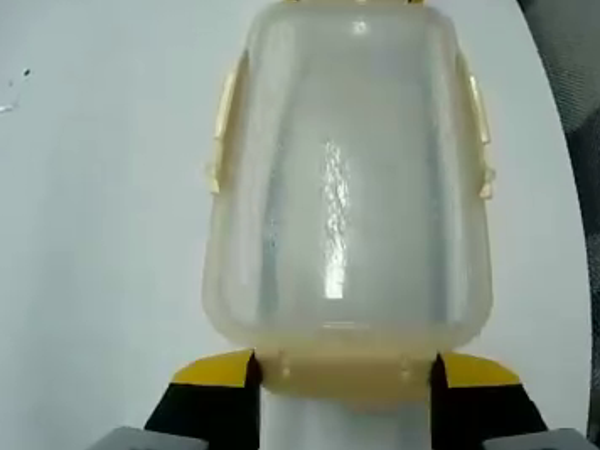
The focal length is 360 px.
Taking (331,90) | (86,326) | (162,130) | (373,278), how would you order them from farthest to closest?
1. (162,130)
2. (86,326)
3. (331,90)
4. (373,278)

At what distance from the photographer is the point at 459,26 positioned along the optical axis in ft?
0.859

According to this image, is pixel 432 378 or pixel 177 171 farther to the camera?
pixel 177 171

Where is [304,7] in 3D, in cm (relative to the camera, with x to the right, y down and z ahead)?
(-0.2, -12.0, 17.3)

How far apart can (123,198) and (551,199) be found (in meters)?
0.316

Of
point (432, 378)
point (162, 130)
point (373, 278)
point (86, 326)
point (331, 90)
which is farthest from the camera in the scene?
point (162, 130)

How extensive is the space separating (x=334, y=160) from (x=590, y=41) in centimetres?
29.1

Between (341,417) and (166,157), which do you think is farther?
(166,157)

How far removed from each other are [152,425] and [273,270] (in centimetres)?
10.0

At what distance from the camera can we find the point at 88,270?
9.53 inches

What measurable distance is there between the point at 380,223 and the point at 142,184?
18.6 cm

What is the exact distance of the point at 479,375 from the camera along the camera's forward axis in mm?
87

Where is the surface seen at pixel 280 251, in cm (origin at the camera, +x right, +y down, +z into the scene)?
(-0.9, 1.2, 16.5)

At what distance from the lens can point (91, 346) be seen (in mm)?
224

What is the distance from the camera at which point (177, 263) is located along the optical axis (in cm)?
23.2

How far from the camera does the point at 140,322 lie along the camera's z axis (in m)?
0.224

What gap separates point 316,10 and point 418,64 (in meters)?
0.066

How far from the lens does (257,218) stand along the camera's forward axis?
6.69 inches

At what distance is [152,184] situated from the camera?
254 mm

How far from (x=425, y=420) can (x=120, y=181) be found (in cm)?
27.2

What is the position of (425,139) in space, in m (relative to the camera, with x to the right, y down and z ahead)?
(0.062, -0.043, 0.167)

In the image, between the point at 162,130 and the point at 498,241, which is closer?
the point at 498,241

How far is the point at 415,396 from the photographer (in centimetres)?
11.5
